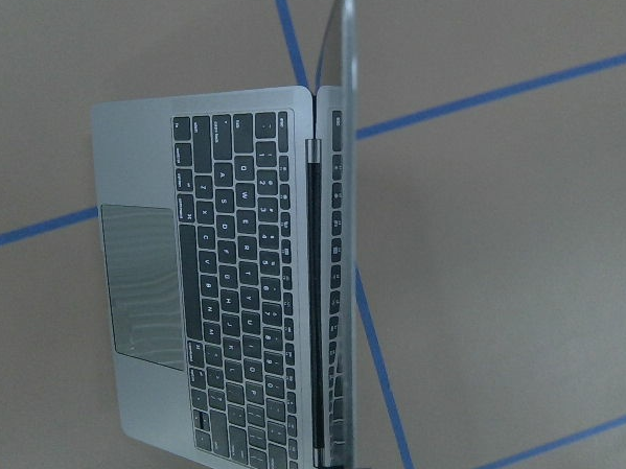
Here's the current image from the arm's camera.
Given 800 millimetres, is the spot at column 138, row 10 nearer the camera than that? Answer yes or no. yes
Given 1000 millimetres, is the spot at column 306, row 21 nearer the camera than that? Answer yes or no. yes
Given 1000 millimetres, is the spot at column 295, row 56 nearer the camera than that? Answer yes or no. yes
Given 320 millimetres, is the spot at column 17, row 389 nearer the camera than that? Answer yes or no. no
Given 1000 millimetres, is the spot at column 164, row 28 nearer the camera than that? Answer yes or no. yes
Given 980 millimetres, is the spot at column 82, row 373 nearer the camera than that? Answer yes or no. yes
